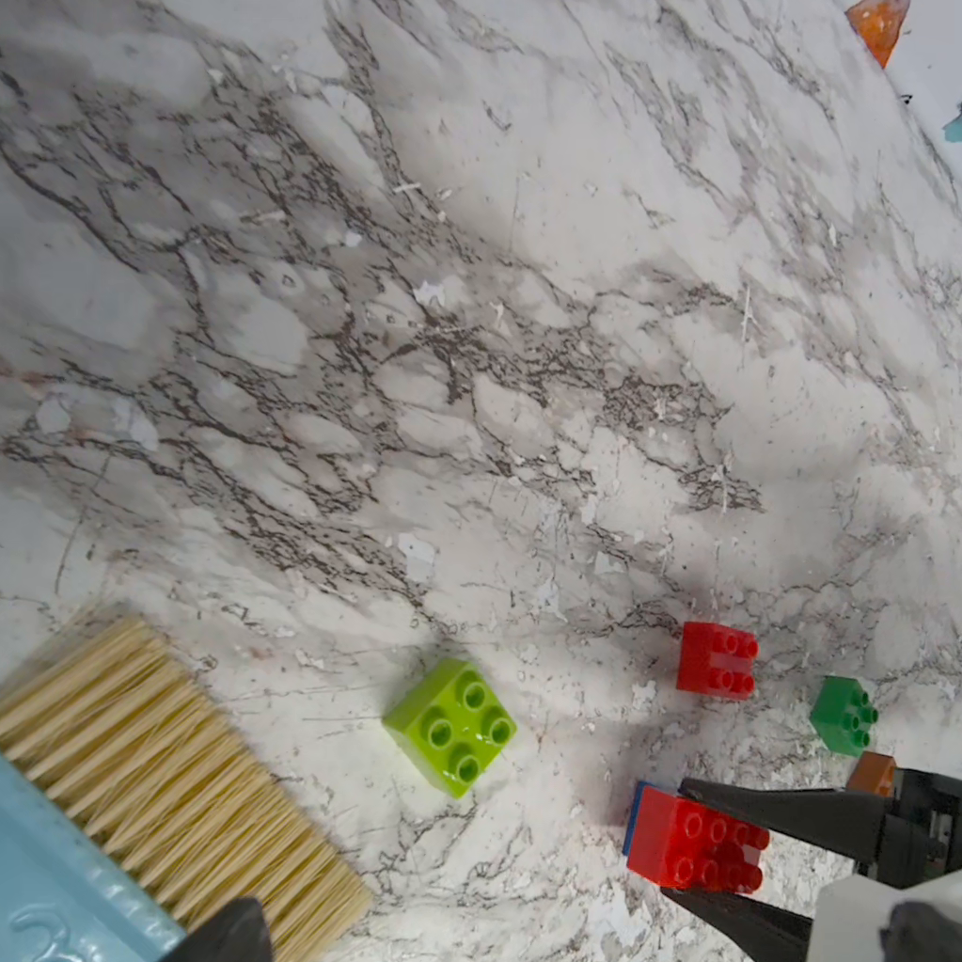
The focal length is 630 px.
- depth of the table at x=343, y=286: 213 millimeters
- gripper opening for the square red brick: 37 millimeters
